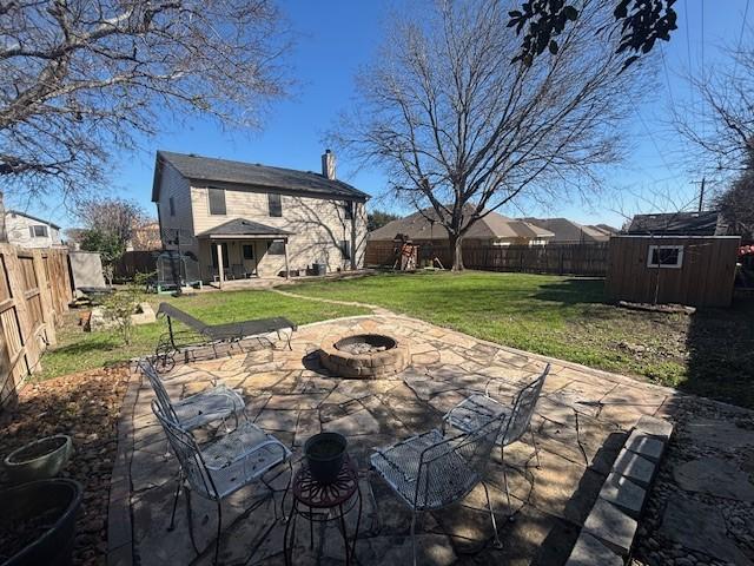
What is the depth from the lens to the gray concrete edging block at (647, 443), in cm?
285.5
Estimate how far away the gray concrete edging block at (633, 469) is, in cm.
258.4
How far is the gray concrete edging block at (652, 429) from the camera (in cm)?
318.2
